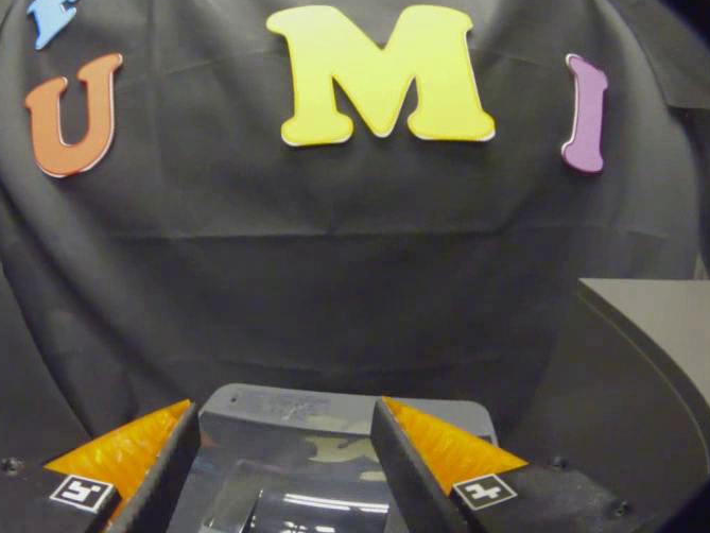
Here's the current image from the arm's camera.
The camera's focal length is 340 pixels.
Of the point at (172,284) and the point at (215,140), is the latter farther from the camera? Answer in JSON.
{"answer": false}
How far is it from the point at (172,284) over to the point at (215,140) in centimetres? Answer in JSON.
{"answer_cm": 35.1}
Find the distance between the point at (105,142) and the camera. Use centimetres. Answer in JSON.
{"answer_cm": 52.9}
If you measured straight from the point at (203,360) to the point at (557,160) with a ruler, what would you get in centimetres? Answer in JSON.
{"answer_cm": 91.1}
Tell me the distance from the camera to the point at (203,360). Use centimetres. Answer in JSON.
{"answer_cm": 71.3}
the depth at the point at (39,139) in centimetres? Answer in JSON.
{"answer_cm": 50.3}
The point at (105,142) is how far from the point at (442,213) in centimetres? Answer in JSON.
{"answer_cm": 69.6}
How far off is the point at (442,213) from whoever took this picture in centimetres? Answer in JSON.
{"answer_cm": 59.2}
